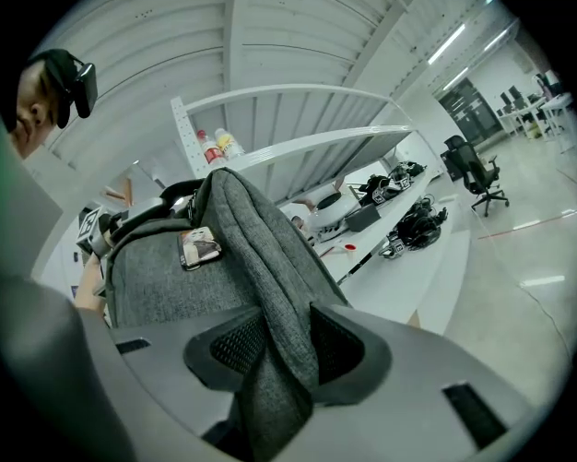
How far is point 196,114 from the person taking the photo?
459mm

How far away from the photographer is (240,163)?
392 mm

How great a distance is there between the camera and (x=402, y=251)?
0.797m

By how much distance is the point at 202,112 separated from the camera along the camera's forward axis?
46.5cm

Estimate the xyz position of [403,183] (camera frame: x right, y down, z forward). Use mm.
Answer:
(753, -309, 732)

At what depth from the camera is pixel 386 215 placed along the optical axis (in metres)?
0.489

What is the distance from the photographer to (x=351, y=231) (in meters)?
0.607

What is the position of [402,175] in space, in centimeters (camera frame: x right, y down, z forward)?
(78.1, -38.1, 75.7)

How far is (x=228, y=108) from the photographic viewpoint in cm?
52.4

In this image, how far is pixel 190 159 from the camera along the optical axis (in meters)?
0.353

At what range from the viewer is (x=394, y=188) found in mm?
755
